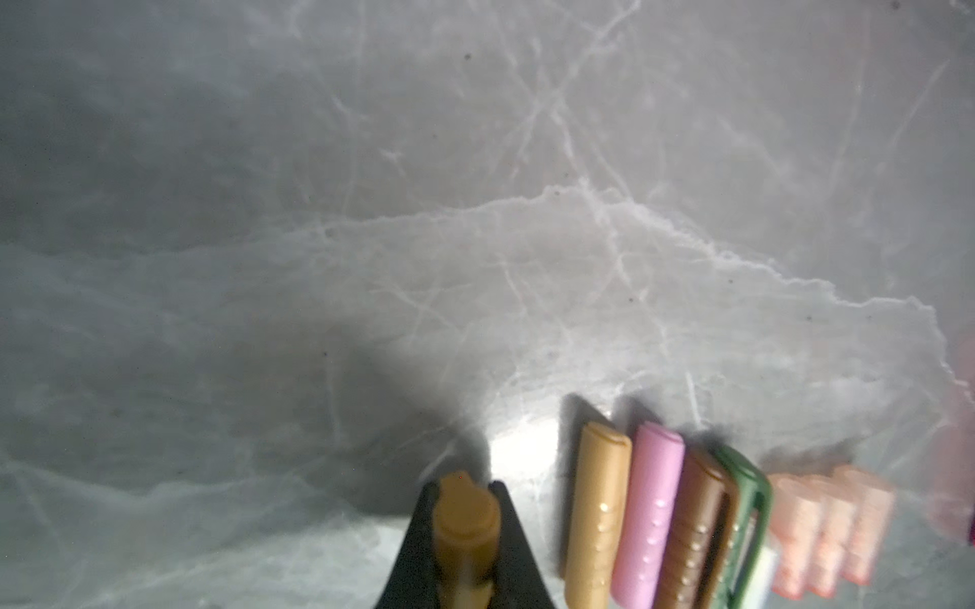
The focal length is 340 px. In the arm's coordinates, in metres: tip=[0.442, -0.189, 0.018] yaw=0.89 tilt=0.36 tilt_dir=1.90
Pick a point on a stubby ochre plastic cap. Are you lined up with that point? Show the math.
Stubby ochre plastic cap: at (467, 521)
Spot straight below the gripper: (461, 490)
Error right in the picture ≈ -0.005 m
Error up in the picture ≈ 0.015 m, after correcting for the viewing angle (in raw pixels, the point is below the landing spot)
Picture right, in the arm's axes = (cos(yaw), sin(yaw)) = (cos(0.89), sin(0.89)) = (0.629, 0.777)
Picture up, in the arm's axes = (-sin(yaw), cos(yaw)) = (-0.777, 0.629)
Move = error right * picture right + error up * picture up = -0.005 * (0.629, 0.777) + 0.015 * (-0.777, 0.629) = (-0.015, 0.006) m
New position = tip + move = (0.442, -0.189) + (-0.015, 0.006) = (0.427, -0.183) m
Distance to move = sqrt((-0.015)^2 + 0.006^2) = 0.016 m
Lined up (within 0.02 m)? 0.016 < 0.02, so yes
